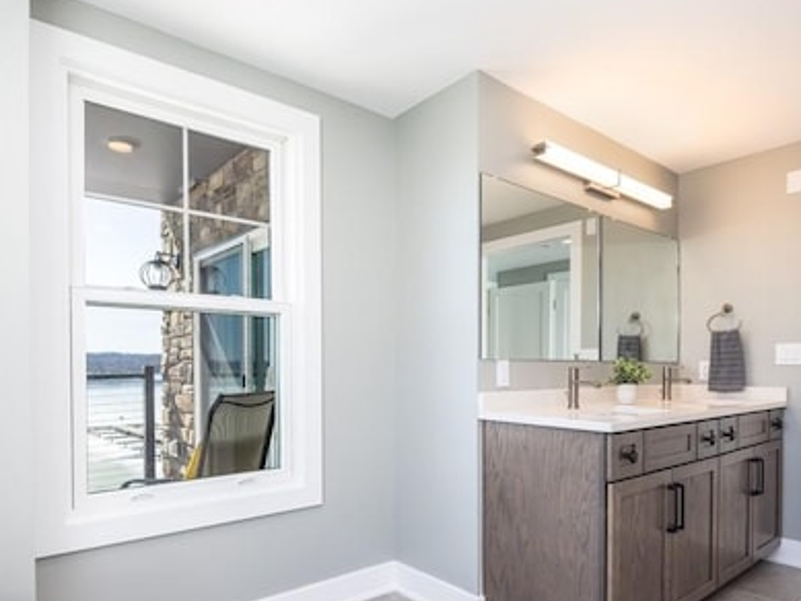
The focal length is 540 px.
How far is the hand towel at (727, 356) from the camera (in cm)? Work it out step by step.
Opposite edges: (727, 329), (727, 392)
Physical span ≈ 35.5 cm
Span in the image = 392 − 329 = 63 px
Depth = focal length × physical span / span in the image = 540 × 35.5 / 63 = 304.3 cm
